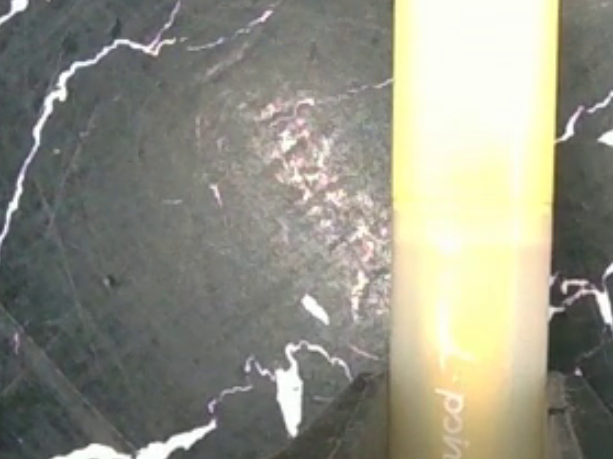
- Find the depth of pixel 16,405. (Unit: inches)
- 7.2 in
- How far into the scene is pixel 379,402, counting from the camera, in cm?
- 13.8 cm
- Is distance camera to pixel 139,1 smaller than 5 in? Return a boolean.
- False
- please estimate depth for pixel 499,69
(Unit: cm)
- 13.2 cm
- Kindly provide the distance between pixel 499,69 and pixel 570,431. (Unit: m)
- 0.051 m
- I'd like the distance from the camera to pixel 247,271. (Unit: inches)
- 6.6 in
